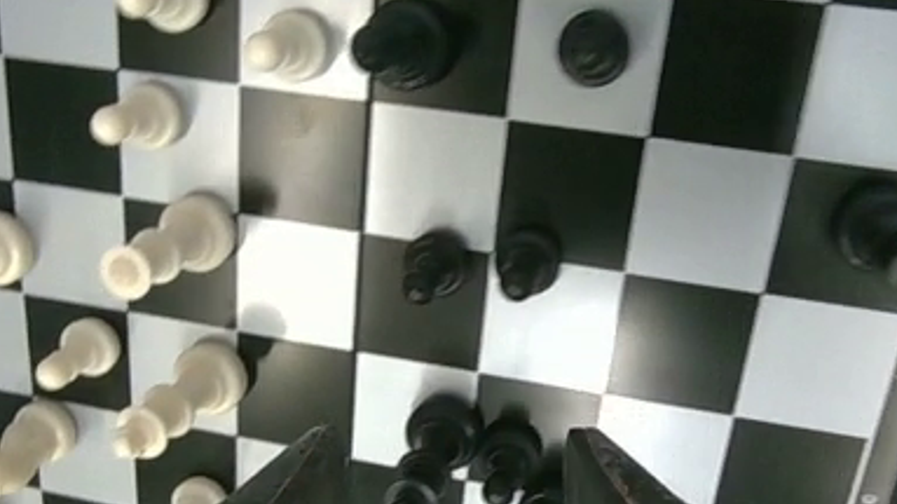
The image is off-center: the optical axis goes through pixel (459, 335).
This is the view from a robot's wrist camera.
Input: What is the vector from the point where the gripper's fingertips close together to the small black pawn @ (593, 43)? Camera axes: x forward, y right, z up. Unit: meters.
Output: (0.044, 0.030, 0.081)
